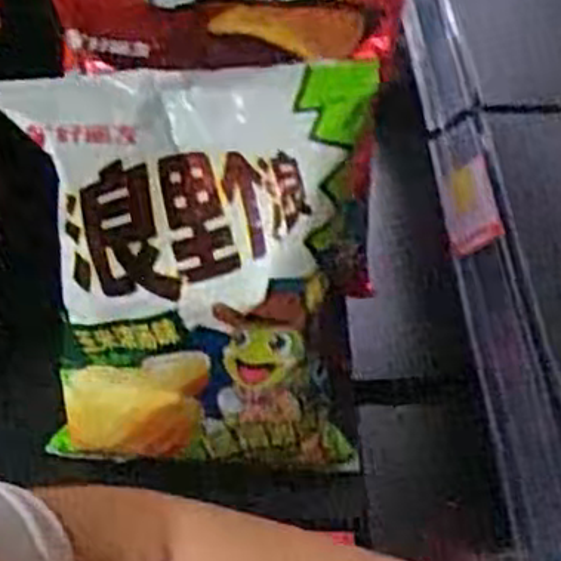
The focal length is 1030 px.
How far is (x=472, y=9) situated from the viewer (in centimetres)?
116.6

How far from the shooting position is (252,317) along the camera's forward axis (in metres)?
0.49

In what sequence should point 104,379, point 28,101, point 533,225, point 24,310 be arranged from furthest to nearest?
point 533,225, point 24,310, point 104,379, point 28,101

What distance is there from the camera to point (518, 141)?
2.722ft

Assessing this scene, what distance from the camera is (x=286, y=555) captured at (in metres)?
0.37

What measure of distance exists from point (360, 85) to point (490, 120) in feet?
1.23

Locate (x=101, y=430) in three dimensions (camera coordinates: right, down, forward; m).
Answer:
(-0.095, 0.079, 0.541)

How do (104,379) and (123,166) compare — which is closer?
(123,166)

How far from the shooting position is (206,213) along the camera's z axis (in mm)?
490

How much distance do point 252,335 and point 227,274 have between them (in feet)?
0.11

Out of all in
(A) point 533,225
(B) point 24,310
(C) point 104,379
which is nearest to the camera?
(C) point 104,379

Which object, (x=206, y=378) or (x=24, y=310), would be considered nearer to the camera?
(x=206, y=378)

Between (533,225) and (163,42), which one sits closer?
(163,42)

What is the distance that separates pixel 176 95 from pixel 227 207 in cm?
5.7

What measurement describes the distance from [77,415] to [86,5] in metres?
0.21

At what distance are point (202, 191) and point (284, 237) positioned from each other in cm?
4.4

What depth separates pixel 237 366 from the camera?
50.6 cm

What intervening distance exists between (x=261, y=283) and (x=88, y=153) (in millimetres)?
100

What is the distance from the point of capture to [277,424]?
0.53 metres

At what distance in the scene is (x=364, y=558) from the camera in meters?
0.38

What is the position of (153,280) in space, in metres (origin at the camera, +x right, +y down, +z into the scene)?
(-0.060, 0.000, 0.484)

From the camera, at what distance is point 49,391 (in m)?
0.67

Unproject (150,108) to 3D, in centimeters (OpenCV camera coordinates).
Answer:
(-6.1, -8.0, 48.2)
